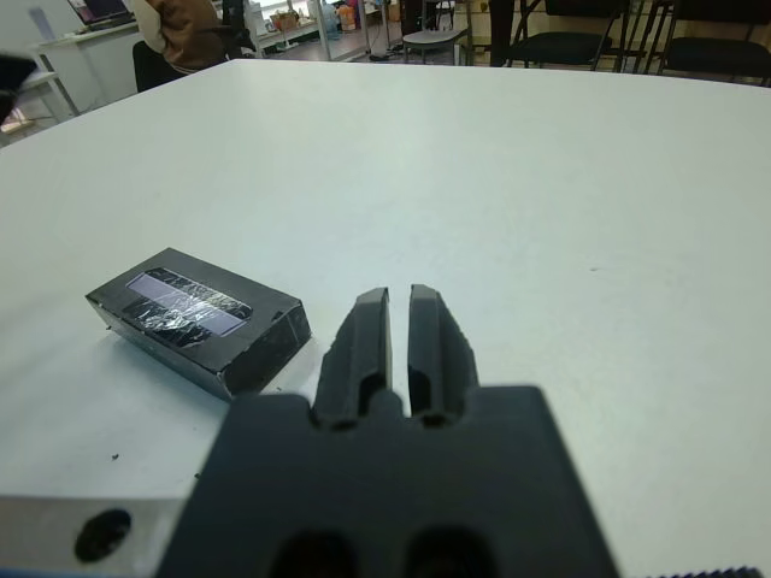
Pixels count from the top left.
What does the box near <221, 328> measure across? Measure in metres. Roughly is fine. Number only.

0.06

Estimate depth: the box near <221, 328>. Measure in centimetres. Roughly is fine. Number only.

18

